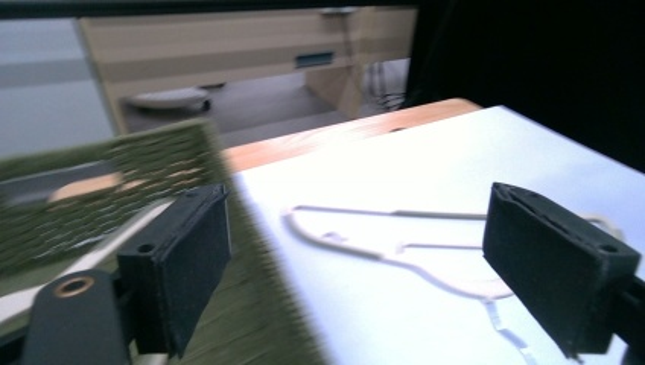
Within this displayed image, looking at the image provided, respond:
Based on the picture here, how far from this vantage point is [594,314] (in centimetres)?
6.5

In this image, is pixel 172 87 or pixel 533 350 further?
pixel 172 87

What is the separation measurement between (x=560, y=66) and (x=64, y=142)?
66.66 inches

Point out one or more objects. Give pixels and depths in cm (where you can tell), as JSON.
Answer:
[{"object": "hanger", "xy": [381, 244]}, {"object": "basket wall", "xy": [114, 189], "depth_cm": 31.3}]

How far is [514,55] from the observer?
44.43 inches

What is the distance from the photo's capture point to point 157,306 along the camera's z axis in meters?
0.064

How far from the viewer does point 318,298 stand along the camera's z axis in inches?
12.29

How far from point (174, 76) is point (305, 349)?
4.609 feet

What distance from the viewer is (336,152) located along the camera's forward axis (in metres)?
0.514

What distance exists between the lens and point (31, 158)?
26.7 cm

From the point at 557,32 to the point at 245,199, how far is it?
115.3 centimetres

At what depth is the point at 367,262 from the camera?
0.350m

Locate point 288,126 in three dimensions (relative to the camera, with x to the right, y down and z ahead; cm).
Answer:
(-18.9, -30.2, 180.0)

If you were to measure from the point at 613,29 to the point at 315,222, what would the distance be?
3.237 ft

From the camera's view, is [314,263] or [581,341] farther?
[314,263]

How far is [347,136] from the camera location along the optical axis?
59.8 centimetres

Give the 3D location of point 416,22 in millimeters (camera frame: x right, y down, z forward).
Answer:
(401, -693, 1417)
